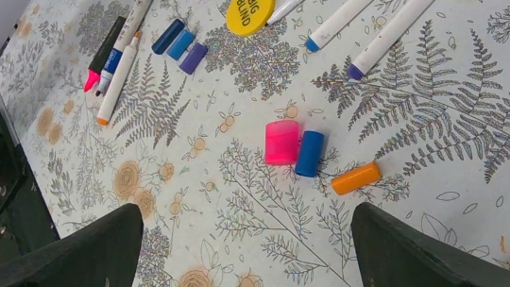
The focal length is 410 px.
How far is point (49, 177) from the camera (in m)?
0.505
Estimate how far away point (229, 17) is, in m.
0.378
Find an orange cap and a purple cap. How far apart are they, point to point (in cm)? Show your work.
Orange cap: pixel (365, 175), depth ~ 26.0 cm
Purple cap: pixel (198, 50), depth ~ 38.8 cm
Difference in the image plane ~ 16.7 cm
Depth difference = 38.8 - 26.0 = 12.8 cm
Straight-line distance = sqrt(difference in the image plane**2 + depth difference**2) = sqrt(16.7**2 + 12.8**2) = 21.0 cm
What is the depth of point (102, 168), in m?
0.444
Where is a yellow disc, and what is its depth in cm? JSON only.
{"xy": [251, 6], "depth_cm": 36.3}
